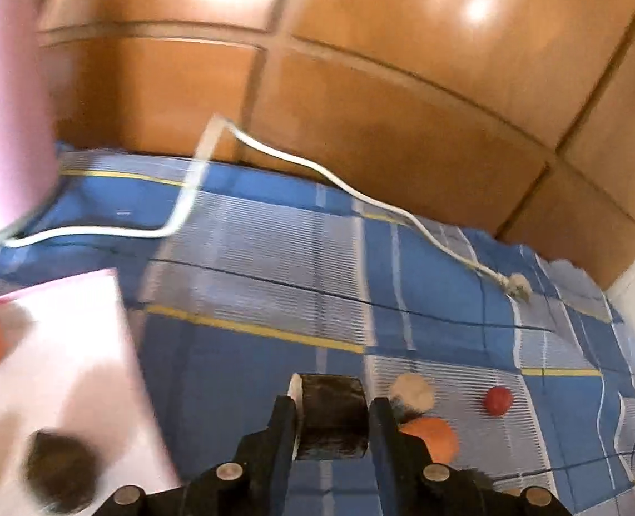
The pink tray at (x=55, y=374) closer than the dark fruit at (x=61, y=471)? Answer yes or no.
no
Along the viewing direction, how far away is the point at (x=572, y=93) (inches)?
12.3 in or so.
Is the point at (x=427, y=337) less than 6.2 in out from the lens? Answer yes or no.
no
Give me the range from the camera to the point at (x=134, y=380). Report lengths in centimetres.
Maybe 15.3 cm.
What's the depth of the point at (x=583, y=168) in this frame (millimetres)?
Depth: 382 mm.
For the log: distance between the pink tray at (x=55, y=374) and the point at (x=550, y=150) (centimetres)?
Roughly 57.3 cm.
